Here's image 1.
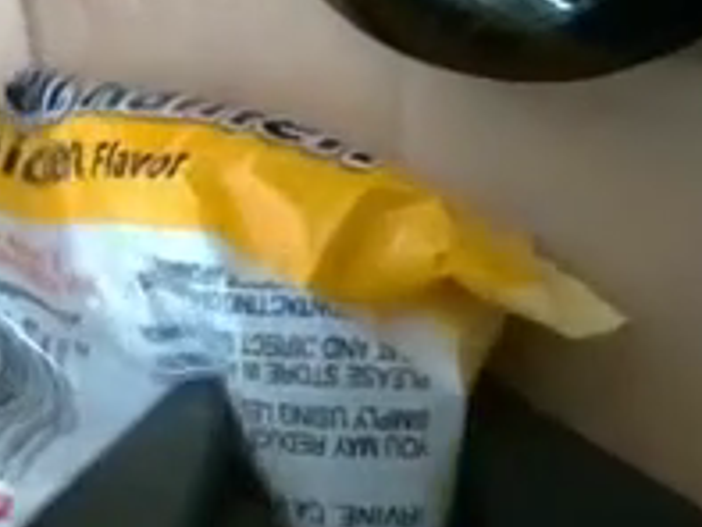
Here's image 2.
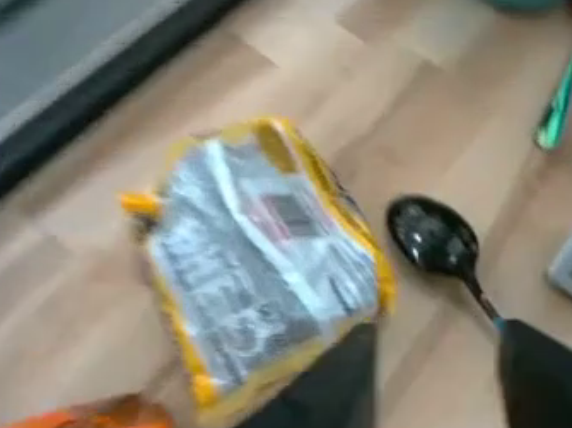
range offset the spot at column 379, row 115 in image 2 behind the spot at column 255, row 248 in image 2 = 8cm.
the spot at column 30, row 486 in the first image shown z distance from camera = 11cm.
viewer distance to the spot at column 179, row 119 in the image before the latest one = 11cm.
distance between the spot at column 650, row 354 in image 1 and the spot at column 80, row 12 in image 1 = 8cm.
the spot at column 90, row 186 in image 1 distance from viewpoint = 11cm.
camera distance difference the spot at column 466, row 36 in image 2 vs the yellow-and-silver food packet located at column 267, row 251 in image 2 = 11cm.
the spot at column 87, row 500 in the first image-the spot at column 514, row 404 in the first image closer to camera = The spot at column 87, row 500 in the first image.
